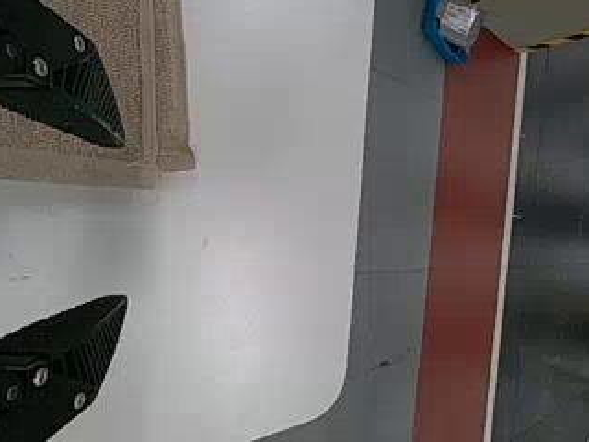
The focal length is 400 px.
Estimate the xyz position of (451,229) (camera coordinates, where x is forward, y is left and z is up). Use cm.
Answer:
(211.0, -81.0, -4.3)

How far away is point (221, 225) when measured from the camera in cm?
28.4

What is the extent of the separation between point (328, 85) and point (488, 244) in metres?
2.35

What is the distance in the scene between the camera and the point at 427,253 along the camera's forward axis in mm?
1972

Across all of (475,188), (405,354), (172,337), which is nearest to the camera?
(172,337)

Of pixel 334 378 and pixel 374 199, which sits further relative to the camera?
pixel 374 199

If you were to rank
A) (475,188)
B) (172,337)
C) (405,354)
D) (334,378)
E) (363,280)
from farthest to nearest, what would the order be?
(475,188) → (405,354) → (363,280) → (334,378) → (172,337)

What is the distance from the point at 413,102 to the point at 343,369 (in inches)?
65.24

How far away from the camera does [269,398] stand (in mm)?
322

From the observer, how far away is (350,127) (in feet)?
1.19

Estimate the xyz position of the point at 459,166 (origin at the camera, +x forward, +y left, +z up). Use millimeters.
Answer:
(2116, -851, 282)

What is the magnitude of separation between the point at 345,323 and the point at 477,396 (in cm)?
251.4

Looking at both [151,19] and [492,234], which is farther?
[492,234]

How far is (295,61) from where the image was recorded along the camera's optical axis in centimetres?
31.8

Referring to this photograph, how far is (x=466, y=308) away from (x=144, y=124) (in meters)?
2.37

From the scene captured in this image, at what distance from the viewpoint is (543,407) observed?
3.23 metres

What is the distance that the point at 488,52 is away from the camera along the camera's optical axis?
2.26m

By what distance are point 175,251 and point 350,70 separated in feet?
0.73

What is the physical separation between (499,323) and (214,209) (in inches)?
108.06

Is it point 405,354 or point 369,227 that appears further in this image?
point 405,354

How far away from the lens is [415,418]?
2.00 meters

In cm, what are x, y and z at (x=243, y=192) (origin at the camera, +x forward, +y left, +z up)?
(29.4, 3.8, 2.1)

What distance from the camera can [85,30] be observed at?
207mm
